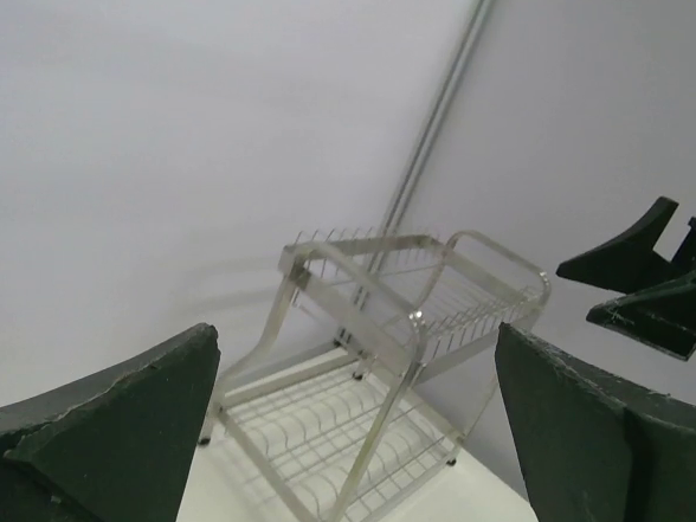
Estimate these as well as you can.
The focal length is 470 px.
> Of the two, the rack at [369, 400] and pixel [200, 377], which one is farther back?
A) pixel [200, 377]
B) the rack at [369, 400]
B
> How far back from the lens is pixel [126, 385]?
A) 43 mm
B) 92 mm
B
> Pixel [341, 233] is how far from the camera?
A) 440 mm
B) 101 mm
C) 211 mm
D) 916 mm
D
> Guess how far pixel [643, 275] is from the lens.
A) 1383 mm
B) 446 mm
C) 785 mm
B
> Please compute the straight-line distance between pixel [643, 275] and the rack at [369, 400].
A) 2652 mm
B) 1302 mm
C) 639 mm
C
